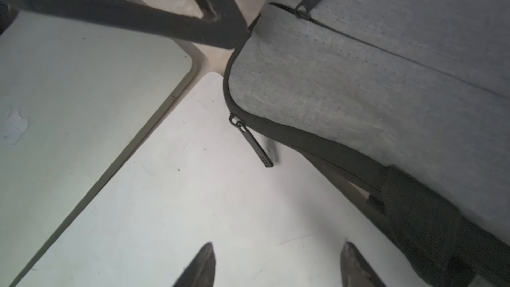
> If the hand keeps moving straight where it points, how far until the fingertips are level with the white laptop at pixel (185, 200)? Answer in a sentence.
To be level with the white laptop at pixel (185, 200), the gripper must still advance 5.7 centimeters.
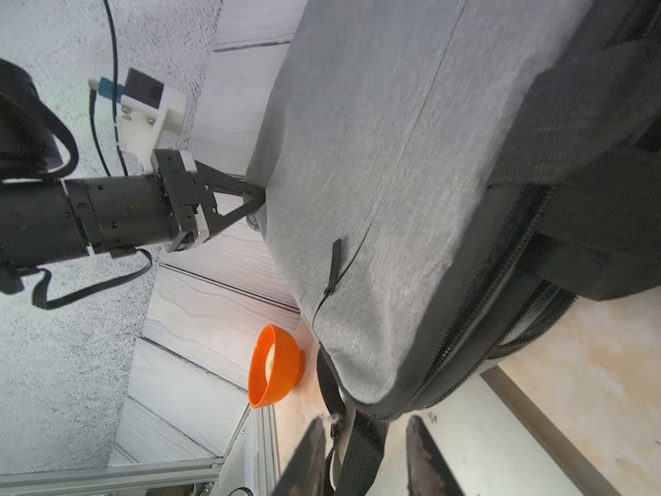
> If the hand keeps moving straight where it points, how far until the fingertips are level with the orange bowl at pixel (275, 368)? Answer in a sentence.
To be level with the orange bowl at pixel (275, 368), the gripper must still advance 21.4 centimeters.
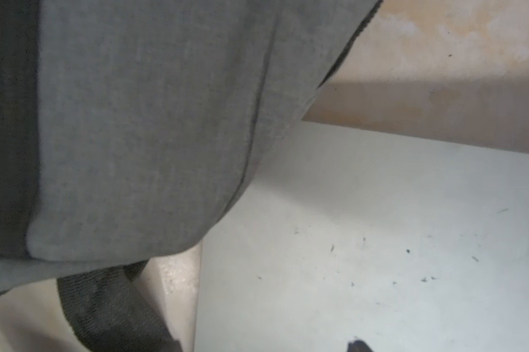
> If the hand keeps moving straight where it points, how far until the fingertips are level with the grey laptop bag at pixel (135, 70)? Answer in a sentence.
To be level with the grey laptop bag at pixel (135, 70), the gripper must still advance 2.5 centimeters.
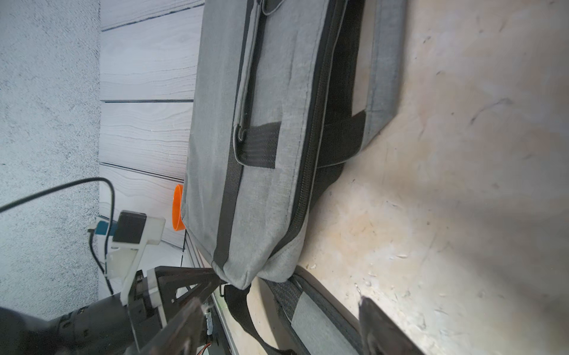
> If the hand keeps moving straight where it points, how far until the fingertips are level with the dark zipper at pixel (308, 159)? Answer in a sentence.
To be level with the dark zipper at pixel (308, 159), the gripper must still advance 7.0 centimeters.
